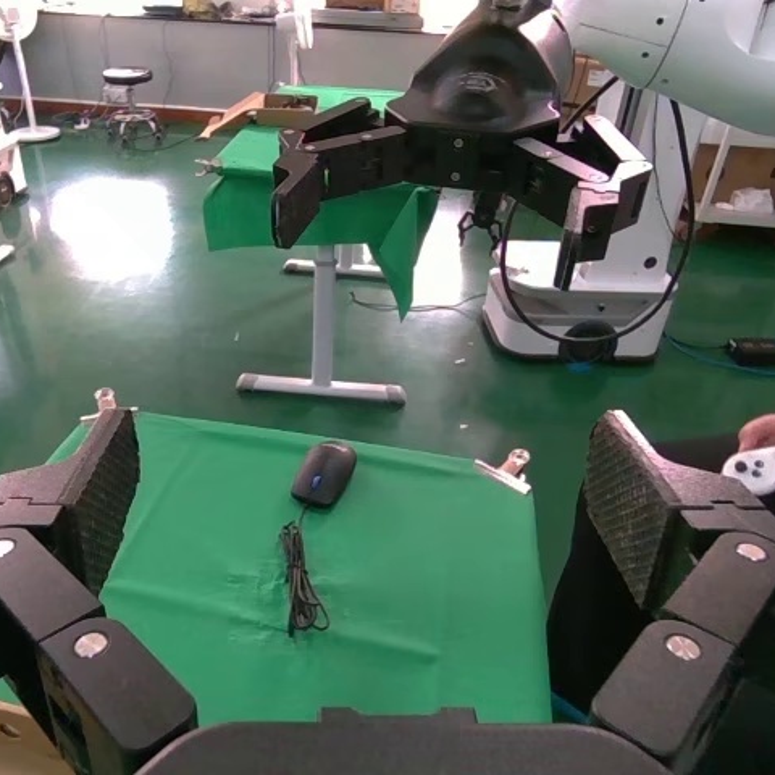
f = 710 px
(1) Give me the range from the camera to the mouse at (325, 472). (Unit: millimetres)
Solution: The depth is 863 millimetres.
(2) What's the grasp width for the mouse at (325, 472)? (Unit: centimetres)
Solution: Approximately 6.5 centimetres.
